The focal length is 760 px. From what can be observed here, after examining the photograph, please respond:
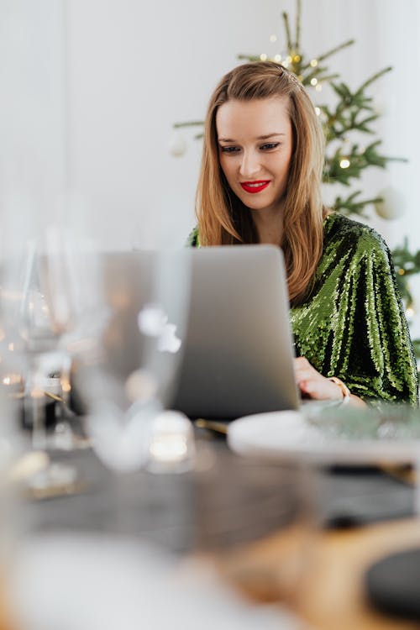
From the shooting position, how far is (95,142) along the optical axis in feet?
11.9

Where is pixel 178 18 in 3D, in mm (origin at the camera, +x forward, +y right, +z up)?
(3678, -152, 1429)

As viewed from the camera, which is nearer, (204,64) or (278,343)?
(278,343)

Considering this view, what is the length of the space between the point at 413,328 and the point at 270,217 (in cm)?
160

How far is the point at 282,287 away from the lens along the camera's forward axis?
910 mm

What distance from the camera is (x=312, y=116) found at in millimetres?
1699

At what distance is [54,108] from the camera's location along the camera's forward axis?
3.48 metres

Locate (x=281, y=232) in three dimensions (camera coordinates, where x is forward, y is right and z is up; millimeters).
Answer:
(1739, 164, 189)

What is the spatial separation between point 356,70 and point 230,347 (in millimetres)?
2776

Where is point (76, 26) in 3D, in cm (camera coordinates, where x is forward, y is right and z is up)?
(360, -63, 136)

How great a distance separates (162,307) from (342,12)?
9.64ft

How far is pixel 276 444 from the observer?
616 mm

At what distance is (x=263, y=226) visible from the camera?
5.88 ft

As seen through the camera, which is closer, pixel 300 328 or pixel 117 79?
pixel 300 328

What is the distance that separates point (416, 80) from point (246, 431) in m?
2.81

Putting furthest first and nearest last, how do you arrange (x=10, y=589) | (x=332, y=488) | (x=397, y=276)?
(x=397, y=276) → (x=332, y=488) → (x=10, y=589)

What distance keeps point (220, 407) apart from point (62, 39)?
3056 mm

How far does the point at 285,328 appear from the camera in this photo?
905mm

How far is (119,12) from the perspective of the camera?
3625mm

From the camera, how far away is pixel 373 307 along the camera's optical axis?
157 centimetres

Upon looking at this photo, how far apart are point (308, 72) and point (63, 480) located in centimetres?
293

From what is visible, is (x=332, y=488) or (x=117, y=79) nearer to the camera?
(x=332, y=488)

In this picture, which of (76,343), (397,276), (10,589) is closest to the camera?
(10,589)
